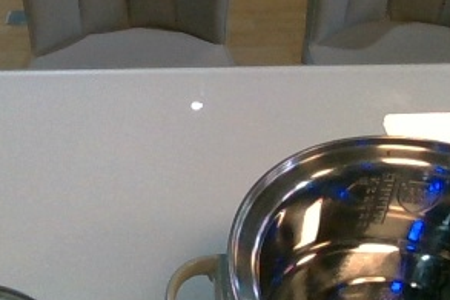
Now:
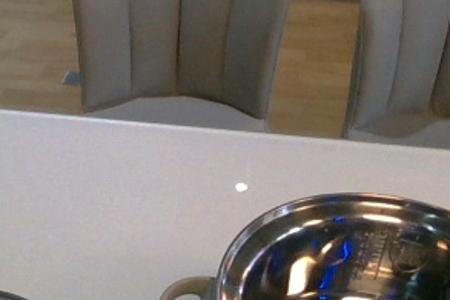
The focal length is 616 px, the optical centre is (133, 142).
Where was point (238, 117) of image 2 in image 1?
[197, 45]
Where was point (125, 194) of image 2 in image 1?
[98, 153]
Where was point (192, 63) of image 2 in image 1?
out of view
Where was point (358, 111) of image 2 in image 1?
[318, 26]
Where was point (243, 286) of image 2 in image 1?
[255, 262]
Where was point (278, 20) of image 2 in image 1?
out of view
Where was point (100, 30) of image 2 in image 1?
out of view
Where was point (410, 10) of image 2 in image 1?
out of view
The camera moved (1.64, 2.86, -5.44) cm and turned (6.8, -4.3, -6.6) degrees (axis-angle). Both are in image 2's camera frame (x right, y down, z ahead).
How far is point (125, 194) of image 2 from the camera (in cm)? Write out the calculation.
Match in image 1: (98, 153)
Lens distortion: small
Corrected for the turn = (98, 153) rotated by (-6.8, 4.3, 6.6) degrees = (139, 225)
Disparity in y = 225 - 194 = 31 px
Pixels from centre = 225 - 142 = 83 px
Depth = (focal length · move down - pixels from centre · move ahead) / disparity = (616 · 2.86 - 83 · (-5.44)) / 31 = (1761.76 - (-451.52)) / 31 = 2213.28 / 31 = 71.4 cm
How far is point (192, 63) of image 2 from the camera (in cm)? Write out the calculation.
Match in image 1: out of view, so can't triangulate
Estimated depth ≈ 150.8 cm
